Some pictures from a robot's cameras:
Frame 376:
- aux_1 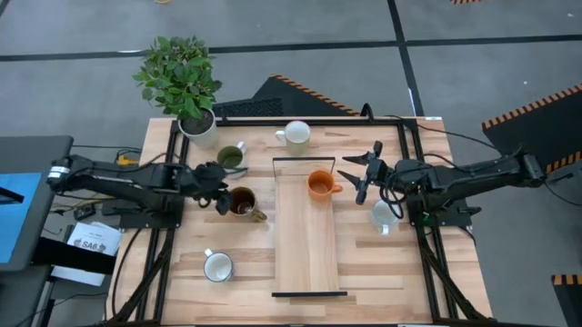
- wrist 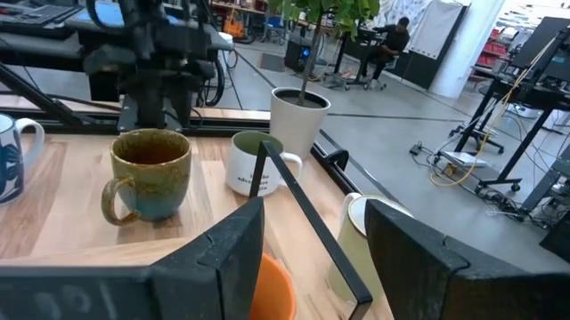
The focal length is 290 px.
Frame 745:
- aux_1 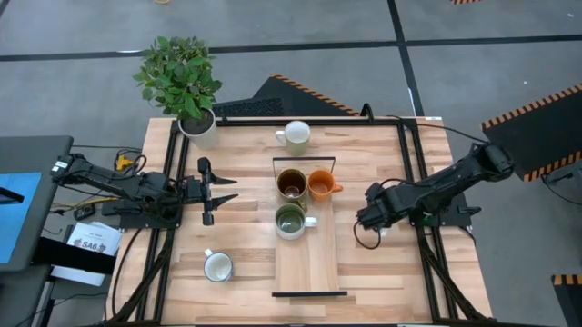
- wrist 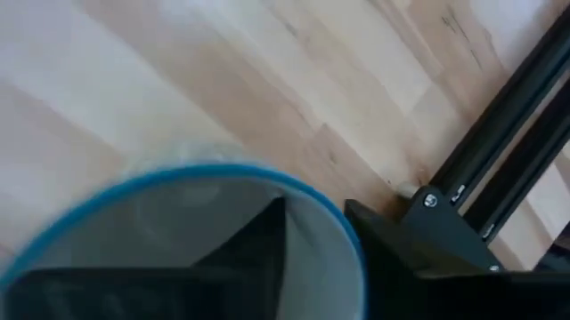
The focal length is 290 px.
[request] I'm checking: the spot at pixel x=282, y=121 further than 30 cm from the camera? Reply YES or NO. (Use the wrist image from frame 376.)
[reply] YES.
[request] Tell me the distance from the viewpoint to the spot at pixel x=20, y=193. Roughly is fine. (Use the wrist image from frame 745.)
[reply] Approximately 11 cm.
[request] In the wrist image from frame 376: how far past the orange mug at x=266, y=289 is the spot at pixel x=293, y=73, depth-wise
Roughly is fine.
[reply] Approximately 483 cm.
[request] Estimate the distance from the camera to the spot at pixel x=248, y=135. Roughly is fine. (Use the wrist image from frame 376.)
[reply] Approximately 54 cm.
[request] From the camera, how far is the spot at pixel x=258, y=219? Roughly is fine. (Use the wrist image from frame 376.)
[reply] Approximately 9 cm.
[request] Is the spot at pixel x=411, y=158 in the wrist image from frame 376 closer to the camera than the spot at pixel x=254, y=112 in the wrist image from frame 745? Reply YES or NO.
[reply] NO.
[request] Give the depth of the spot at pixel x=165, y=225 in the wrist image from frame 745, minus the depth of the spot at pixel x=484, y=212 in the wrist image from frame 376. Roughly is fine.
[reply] -233 cm.
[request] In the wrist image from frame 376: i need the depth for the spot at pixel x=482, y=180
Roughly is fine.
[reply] Approximately 280 cm.
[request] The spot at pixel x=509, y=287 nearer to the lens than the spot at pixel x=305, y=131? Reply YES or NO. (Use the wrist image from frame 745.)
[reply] YES.
